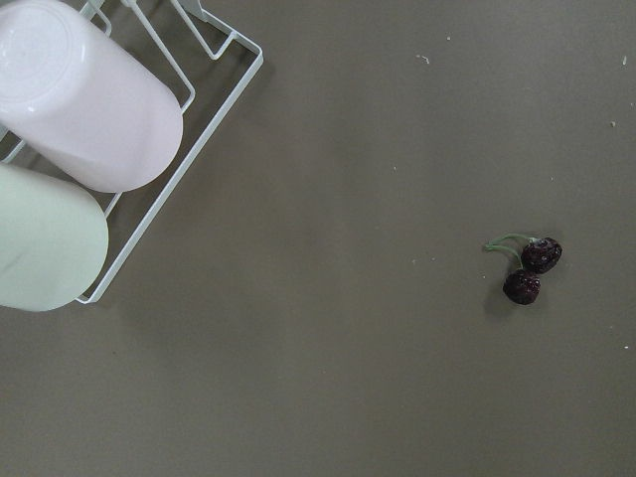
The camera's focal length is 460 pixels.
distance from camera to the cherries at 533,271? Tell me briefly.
The z-distance from the camera to the cherries at 533,271 is 0.346 m.
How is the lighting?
The lighting is dim and soft, with faint shadows.
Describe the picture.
Two pale cups rest on a white wire rack at the upper left of a grey-brown surface, with a pair of dark cherries joined to green stems on the right.
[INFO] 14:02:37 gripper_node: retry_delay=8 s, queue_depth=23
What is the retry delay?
8 s
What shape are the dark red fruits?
Small and roundish
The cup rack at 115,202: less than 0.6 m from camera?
yes
